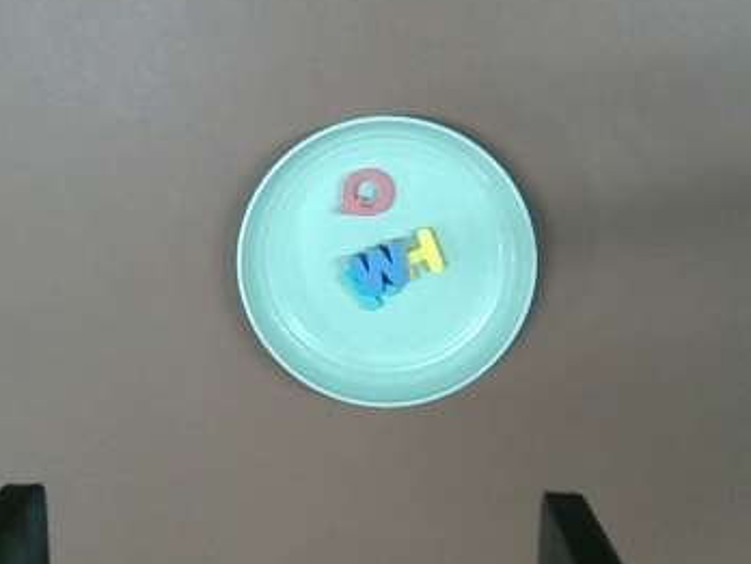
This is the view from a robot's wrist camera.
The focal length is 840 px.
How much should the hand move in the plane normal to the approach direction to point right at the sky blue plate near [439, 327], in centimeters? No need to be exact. right 7 centimeters, then down 5 centimeters
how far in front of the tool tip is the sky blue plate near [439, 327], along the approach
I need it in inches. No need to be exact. 16 inches
